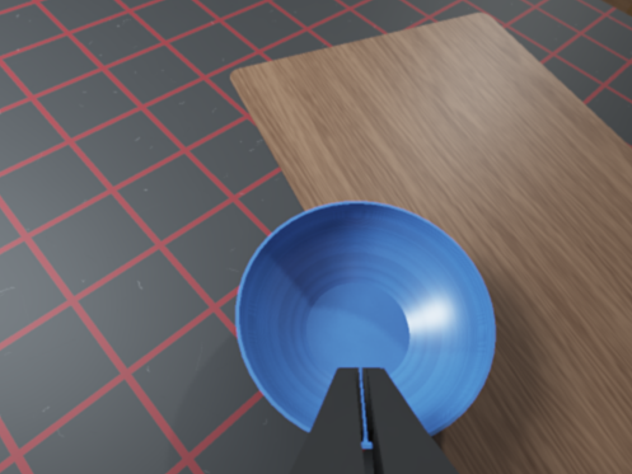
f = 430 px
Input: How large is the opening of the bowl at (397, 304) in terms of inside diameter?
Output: about 11.1 cm
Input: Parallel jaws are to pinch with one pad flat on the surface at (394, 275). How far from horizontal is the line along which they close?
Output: about 56 degrees
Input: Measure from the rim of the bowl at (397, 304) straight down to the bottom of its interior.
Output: about 3.1 cm
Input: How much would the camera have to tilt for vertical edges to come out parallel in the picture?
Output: about 58 degrees
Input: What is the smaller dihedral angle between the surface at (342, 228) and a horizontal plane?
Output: about 51 degrees
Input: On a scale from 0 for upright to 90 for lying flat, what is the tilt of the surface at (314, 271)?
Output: about 55 degrees
